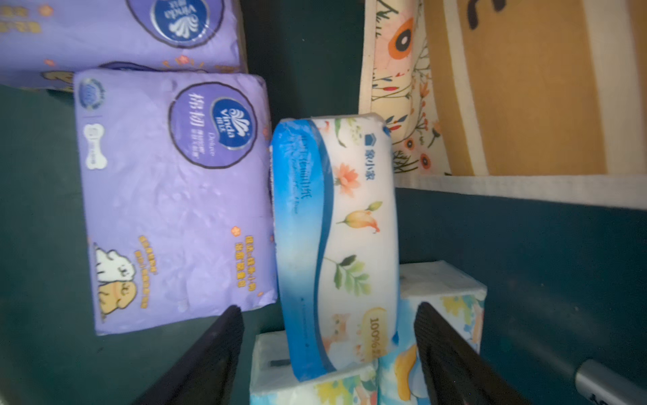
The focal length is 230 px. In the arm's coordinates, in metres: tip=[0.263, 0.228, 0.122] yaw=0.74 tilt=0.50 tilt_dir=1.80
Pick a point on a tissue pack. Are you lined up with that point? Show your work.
Tissue pack: at (336, 245)
Going straight down, the gripper lands at: (311, 296)
Error right in the image ≈ 0.013 m
Error up in the image ≈ 0.026 m
Image right, in the arm's axes = (cos(yaw), sin(yaw)) = (cos(0.74), sin(0.74)) = (0.738, 0.674)
Image up, in the arm's axes = (-sin(yaw), cos(yaw)) = (-0.674, 0.738)
Move = error right × image right + error up × image up = 0.013 × (0.738, 0.674) + 0.026 × (-0.674, 0.738) = (-0.008, 0.028) m
New position = tip + move = (0.263, 0.228) + (-0.008, 0.028) = (0.255, 0.256) m
Distance to move = √((-0.008)² + 0.028²) = 0.029 m
Lined up (within 0.02 m)? 0.029 ≥ 0.02, so no
